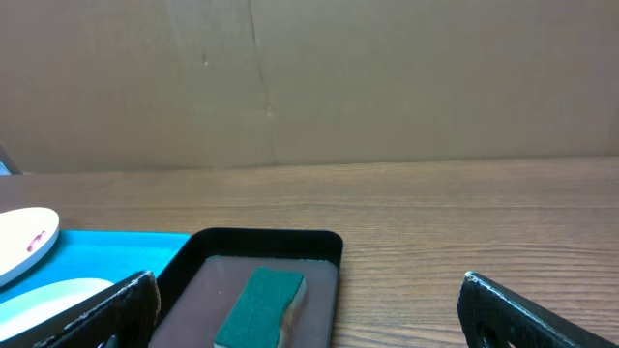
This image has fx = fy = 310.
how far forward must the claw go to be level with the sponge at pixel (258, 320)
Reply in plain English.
Only counting the approach direction, the sponge at pixel (258, 320) is forward of the fingertip plane by 12.2 centimetres.
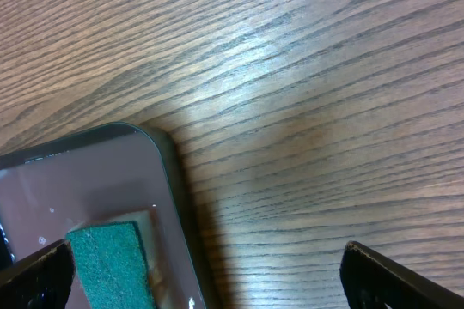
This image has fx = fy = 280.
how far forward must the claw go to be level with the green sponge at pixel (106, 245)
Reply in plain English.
Only counting the approach direction, the green sponge at pixel (106, 245) is forward of the fingertip plane by 6.7 centimetres.
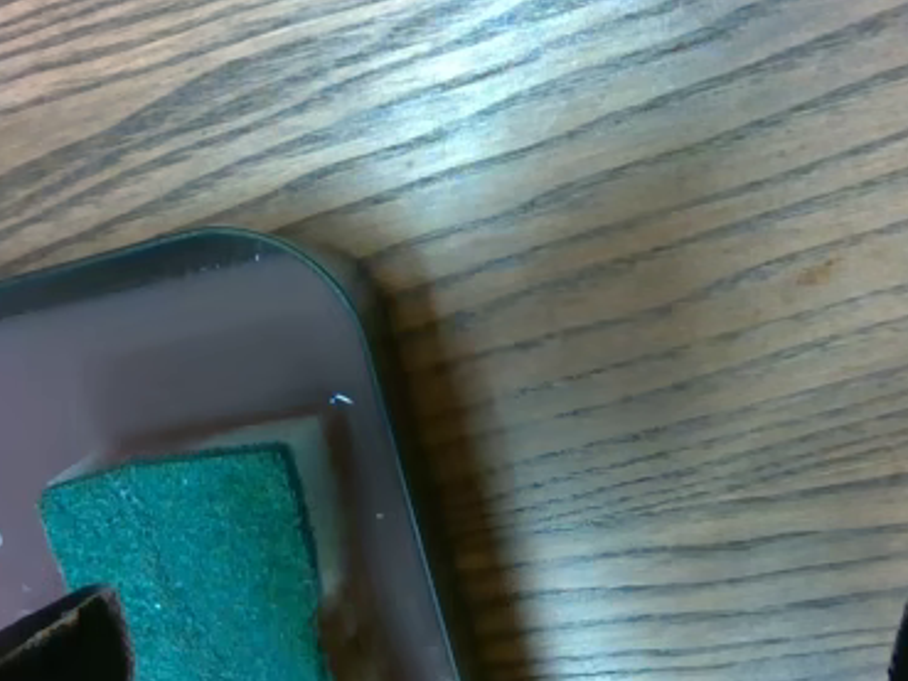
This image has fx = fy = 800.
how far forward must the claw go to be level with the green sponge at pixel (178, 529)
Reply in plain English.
Only counting the approach direction, the green sponge at pixel (178, 529) is forward of the fingertip plane by 5.6 centimetres.
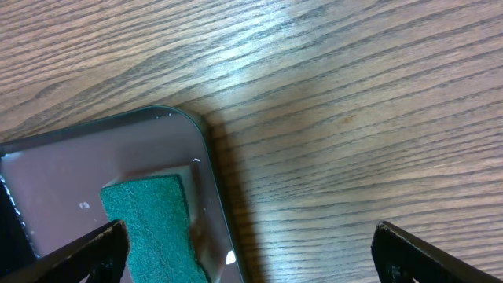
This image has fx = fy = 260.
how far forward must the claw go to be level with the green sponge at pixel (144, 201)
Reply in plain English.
Only counting the approach direction, the green sponge at pixel (144, 201) is forward of the fingertip plane by 5.7 centimetres.
